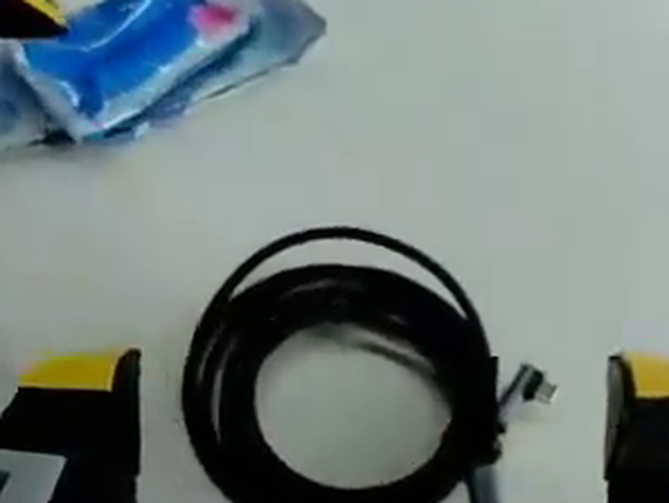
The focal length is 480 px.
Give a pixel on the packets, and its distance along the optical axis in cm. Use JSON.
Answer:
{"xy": [143, 41], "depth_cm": 23.8}

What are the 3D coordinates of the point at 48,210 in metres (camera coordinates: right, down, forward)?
(-0.142, -0.013, 0.206)

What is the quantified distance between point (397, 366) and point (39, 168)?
0.665 feet

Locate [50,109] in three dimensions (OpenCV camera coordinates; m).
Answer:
(-0.152, -0.066, 0.213)

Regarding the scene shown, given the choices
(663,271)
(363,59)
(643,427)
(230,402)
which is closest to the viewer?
(643,427)

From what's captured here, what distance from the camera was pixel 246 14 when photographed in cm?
26.5

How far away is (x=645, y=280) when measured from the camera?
0.19 m

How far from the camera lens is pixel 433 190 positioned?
219mm

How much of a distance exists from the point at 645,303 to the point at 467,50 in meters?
0.19

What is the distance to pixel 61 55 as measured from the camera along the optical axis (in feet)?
0.68

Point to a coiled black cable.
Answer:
(348, 377)

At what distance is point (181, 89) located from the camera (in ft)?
0.77

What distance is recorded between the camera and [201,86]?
23.6 centimetres

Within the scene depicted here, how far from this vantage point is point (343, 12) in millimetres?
289

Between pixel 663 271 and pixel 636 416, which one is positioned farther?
pixel 663 271

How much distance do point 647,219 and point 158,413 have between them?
9.59 inches

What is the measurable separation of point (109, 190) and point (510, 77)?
9.28 inches

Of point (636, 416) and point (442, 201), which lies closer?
point (636, 416)

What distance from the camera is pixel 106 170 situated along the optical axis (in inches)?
8.66
